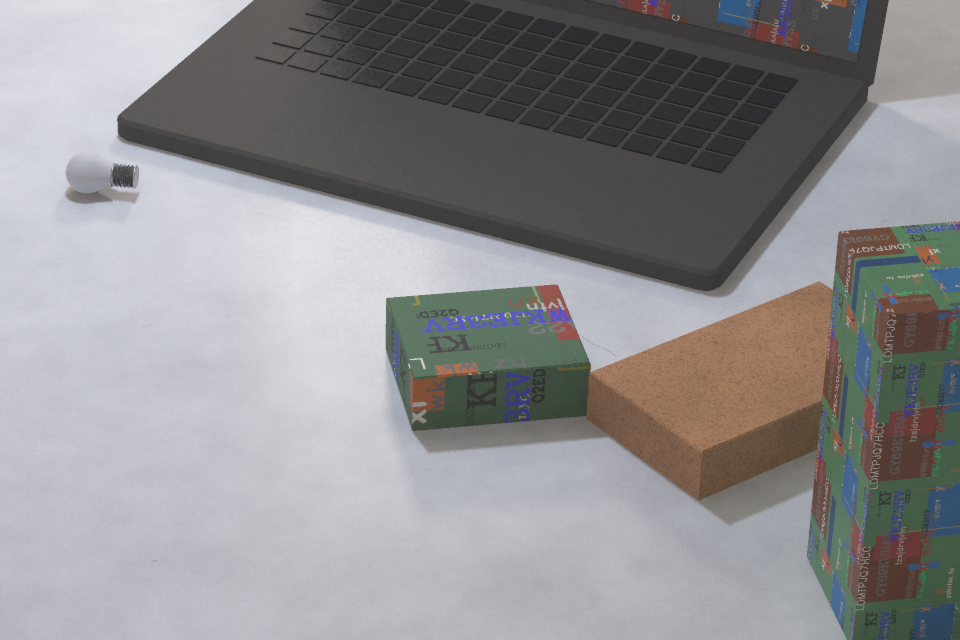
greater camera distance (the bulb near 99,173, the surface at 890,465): bulb near 99,173
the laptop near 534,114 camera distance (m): 1.77
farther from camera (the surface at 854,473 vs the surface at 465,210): surface at 465,210
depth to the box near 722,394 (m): 1.53
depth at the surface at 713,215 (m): 1.69
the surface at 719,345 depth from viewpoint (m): 1.56
